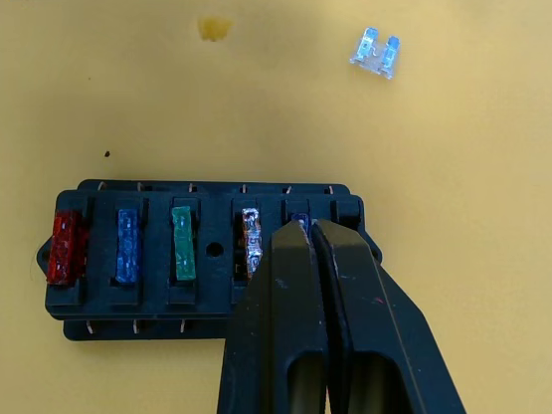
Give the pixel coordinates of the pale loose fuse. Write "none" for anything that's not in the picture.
(374,52)
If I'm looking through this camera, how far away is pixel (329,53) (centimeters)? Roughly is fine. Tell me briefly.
About 16 centimetres.
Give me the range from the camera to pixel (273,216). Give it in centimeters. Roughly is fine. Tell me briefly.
Pixel (273,216) sits about 12 centimetres away.
